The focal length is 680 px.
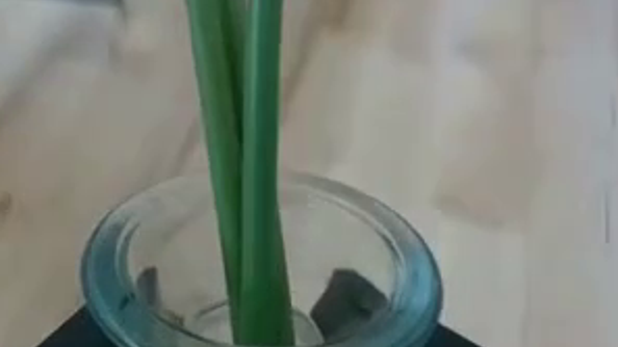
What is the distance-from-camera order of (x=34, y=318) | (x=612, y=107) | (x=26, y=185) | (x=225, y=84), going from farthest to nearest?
1. (x=612, y=107)
2. (x=26, y=185)
3. (x=34, y=318)
4. (x=225, y=84)

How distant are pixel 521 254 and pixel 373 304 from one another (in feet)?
0.966

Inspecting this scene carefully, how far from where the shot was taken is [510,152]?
16.33 inches

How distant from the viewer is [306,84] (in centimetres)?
45.1

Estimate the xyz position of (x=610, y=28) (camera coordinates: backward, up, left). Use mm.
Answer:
(-491, 96, -195)

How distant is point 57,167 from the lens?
379 mm

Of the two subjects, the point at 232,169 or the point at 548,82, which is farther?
the point at 548,82

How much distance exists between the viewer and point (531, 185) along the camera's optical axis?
399 millimetres

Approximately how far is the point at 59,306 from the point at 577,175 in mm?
288

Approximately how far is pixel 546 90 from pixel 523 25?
0.212 ft

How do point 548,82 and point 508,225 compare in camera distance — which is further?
point 548,82

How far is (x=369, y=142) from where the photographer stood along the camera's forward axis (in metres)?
0.415

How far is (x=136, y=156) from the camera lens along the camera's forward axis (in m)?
0.392

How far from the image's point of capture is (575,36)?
484 millimetres

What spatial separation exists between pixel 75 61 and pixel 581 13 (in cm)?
34.9

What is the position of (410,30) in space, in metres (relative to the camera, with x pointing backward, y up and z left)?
(-0.494, 0.100, -0.068)

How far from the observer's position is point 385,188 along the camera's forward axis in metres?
0.390

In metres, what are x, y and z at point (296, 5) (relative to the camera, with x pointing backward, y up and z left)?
(-0.515, 0.126, 0.011)

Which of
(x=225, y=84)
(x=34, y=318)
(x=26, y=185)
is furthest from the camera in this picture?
(x=26, y=185)

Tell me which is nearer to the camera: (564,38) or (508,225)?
(508,225)

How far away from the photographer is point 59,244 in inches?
13.28

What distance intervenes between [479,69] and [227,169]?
15.76 inches

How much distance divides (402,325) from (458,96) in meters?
0.378
